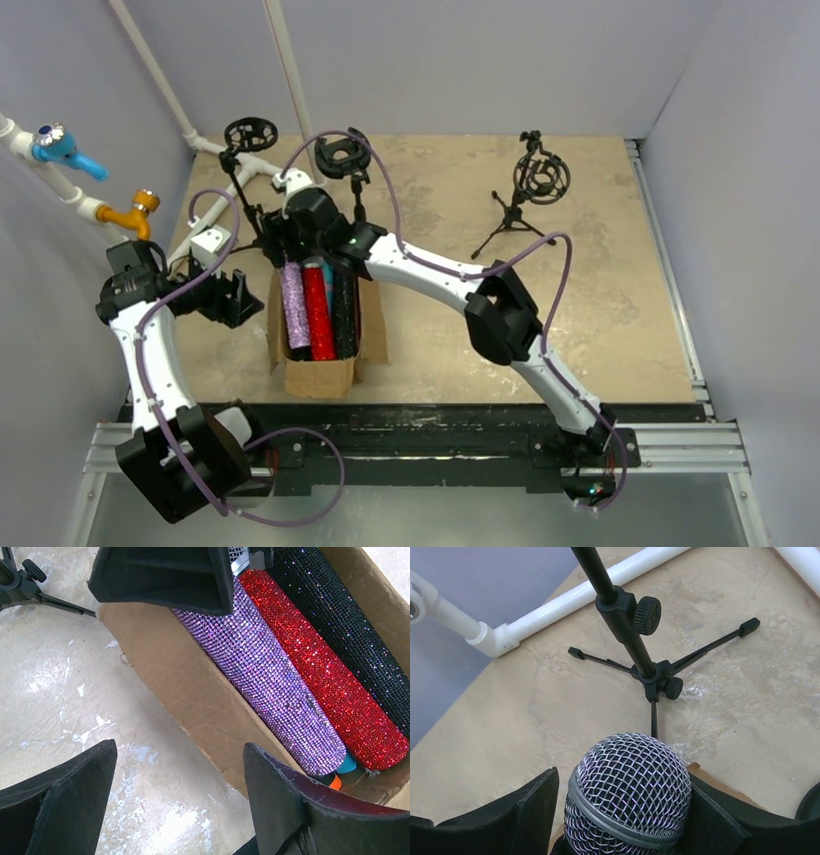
**How far apart sideways are the gripper tips and the box at pixel (193, 688), and in what direction? Use a full sentence.**
The lateral shift required before the jaws line up with the box at pixel (193, 688) is 8 mm to the right.

**how far do the fingers have to go forward to get to the box at pixel (193, 688)
Use a full sentence.**
Only counting the approach direction, the box at pixel (193, 688) is forward of the fingertip plane by 53 mm.

